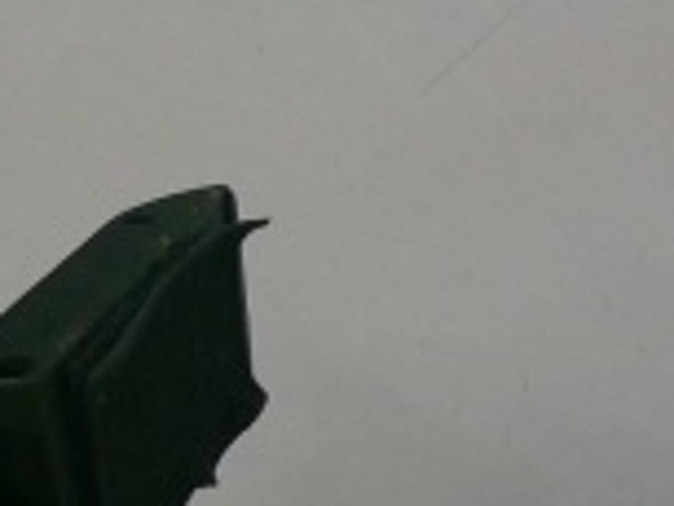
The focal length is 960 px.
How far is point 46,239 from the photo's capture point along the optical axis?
0.234 metres

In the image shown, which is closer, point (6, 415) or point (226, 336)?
point (6, 415)

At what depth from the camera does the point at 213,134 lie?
0.814ft

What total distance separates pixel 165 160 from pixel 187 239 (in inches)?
6.29

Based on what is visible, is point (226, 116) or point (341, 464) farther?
point (226, 116)

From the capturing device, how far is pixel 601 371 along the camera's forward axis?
165 mm

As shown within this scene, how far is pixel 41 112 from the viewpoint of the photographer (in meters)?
0.274

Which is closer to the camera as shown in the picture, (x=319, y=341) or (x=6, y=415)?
(x=6, y=415)

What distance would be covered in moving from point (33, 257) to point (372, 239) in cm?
7.8

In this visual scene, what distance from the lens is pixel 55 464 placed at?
0.071 metres

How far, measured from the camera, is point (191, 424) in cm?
8.9

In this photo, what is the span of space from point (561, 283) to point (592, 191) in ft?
0.089

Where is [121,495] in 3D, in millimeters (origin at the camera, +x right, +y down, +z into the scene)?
(-16, 18, 77)

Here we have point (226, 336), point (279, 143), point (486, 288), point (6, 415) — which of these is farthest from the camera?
point (279, 143)

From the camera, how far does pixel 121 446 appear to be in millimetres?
77

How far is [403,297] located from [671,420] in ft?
0.195

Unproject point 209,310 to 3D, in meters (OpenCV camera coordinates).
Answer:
(-0.011, 0.005, 0.092)

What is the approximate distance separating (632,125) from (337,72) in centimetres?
8.2

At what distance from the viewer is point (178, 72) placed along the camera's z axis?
273 mm

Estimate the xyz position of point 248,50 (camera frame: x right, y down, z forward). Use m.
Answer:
(-0.023, -0.056, 0.273)

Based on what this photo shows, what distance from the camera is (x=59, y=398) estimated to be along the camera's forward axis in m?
0.072

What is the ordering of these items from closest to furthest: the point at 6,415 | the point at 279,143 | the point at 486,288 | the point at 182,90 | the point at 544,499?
the point at 6,415, the point at 544,499, the point at 486,288, the point at 279,143, the point at 182,90
